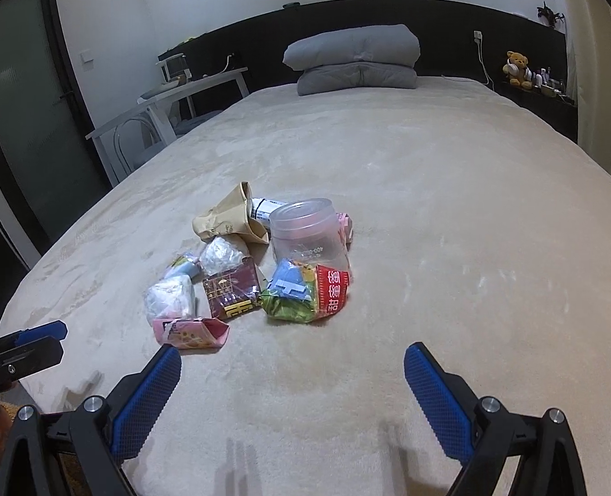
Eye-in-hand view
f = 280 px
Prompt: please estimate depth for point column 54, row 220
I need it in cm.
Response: 101.0cm or so.

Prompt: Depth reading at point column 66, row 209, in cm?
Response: Roughly 107.7cm from the viewpoint.

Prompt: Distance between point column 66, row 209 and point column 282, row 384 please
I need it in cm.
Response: Roughly 159.6cm.

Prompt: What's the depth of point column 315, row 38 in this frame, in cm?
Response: Depth: 114.8cm.

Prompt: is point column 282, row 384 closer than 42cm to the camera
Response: Yes.

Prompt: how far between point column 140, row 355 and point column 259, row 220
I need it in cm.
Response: Around 20.3cm, point to point.

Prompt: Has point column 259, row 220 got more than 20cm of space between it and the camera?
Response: Yes.

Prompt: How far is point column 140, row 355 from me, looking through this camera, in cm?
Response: Somewhere near 22.9cm.

